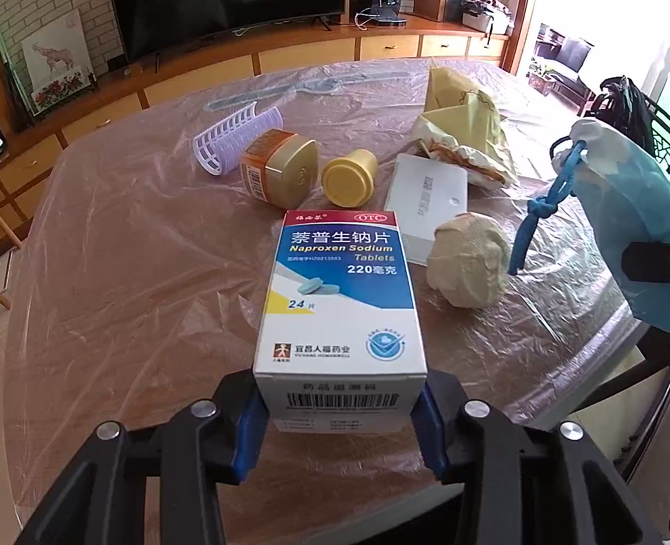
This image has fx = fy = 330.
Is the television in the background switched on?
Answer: No, its screen is dark.
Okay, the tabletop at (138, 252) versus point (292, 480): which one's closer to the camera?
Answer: point (292, 480)
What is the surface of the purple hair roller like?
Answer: It is an open lattice with rows of holes.
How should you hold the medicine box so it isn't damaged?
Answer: Grip it gently by its sides, since thin cardboard can be crushed.
